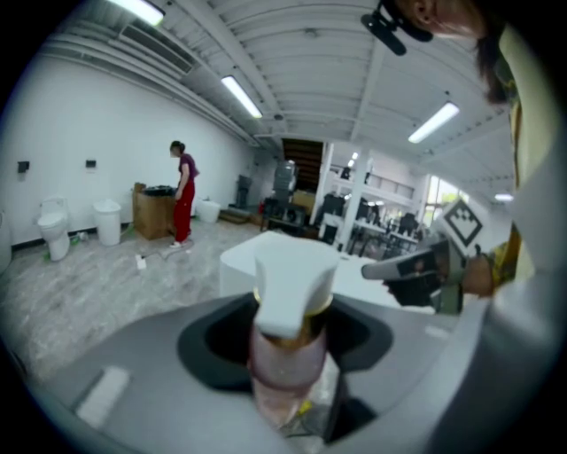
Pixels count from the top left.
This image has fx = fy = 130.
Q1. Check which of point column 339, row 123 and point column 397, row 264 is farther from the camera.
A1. Point column 339, row 123

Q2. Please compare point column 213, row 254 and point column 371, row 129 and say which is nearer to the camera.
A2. Point column 213, row 254

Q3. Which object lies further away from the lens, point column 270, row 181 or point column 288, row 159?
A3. Point column 270, row 181

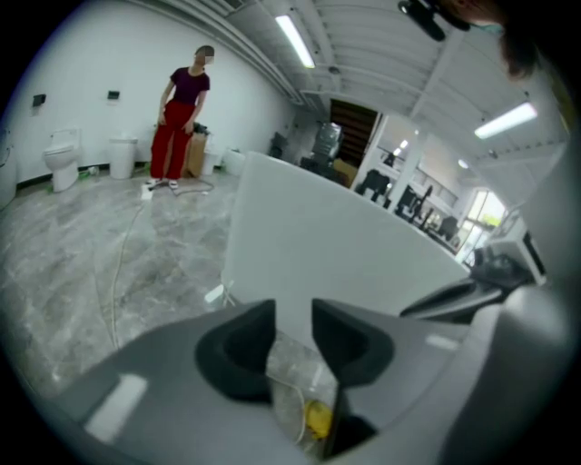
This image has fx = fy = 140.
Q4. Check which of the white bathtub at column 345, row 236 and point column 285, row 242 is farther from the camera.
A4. Point column 285, row 242

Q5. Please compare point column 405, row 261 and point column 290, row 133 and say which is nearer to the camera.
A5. Point column 405, row 261

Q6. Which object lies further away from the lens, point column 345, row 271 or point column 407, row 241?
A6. Point column 345, row 271

